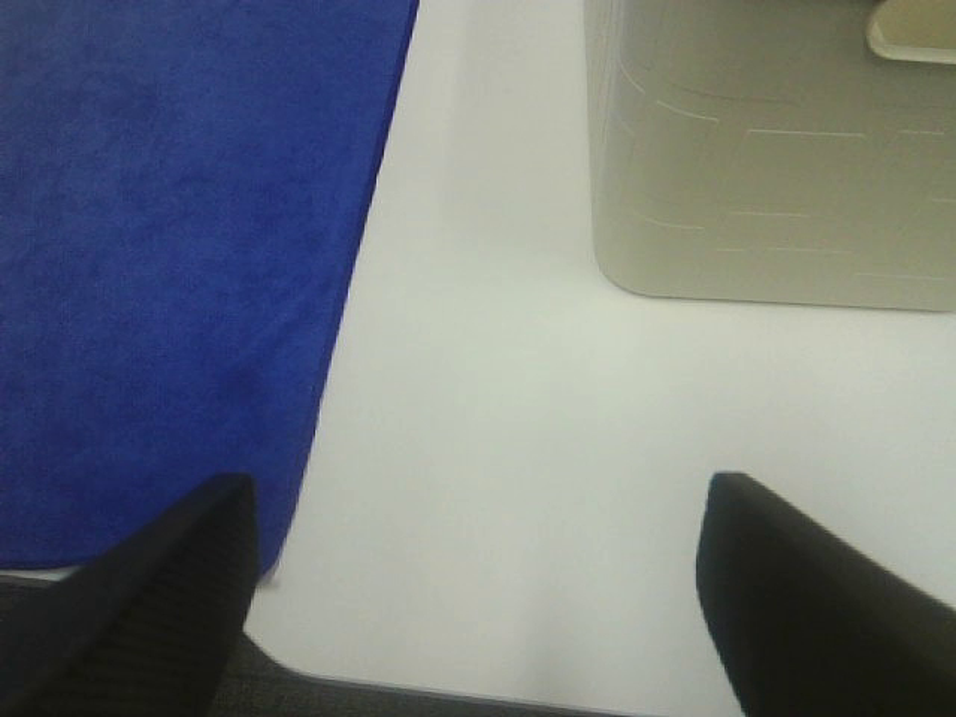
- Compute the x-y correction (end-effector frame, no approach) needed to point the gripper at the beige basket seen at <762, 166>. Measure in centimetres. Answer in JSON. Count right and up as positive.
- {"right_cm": 12.1, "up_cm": 2.6}
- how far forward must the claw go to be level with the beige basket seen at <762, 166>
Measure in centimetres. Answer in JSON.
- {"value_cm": 21.0}
